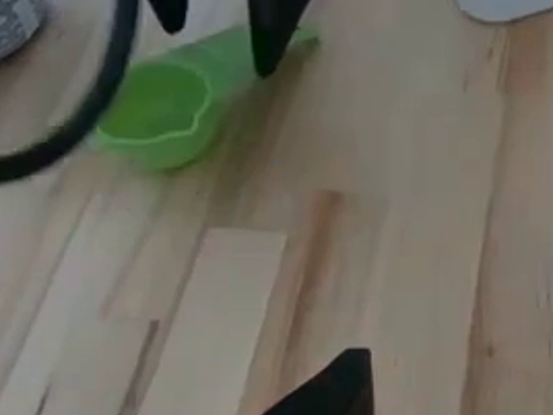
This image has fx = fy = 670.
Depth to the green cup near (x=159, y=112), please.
Approx. 38.1 centimeters

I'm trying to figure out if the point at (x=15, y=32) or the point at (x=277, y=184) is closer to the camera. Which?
The point at (x=277, y=184)

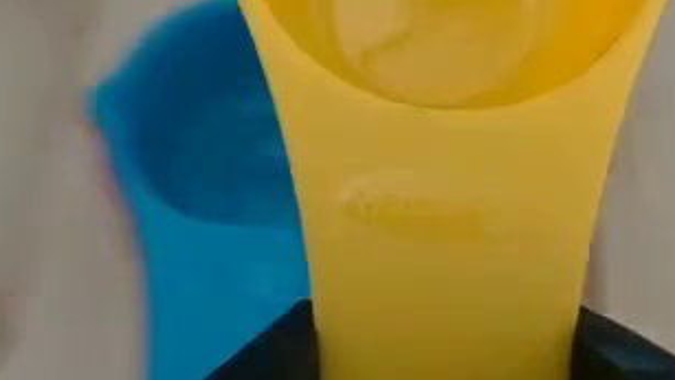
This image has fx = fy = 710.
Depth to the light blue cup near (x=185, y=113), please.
Approx. 20.4 centimeters

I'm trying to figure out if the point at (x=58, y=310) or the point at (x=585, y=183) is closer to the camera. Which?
The point at (x=585, y=183)

